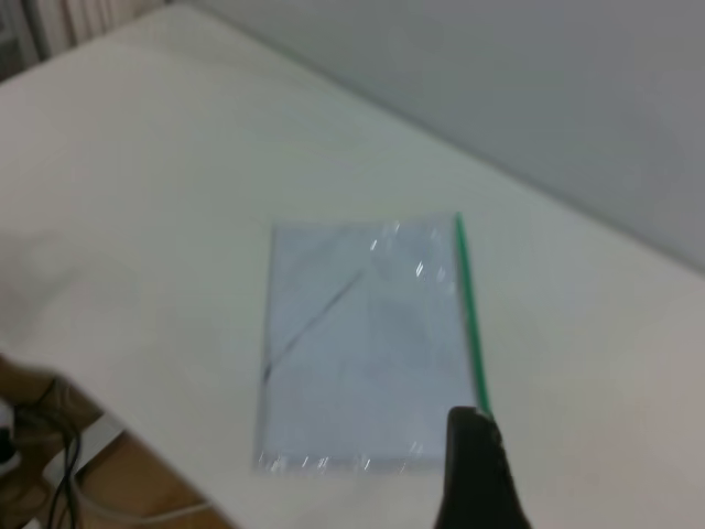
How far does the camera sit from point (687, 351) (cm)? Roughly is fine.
Roughly 73 centimeters
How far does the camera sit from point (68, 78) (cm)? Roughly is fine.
Roughly 97 centimeters
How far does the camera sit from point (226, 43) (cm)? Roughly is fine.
Roughly 105 centimeters
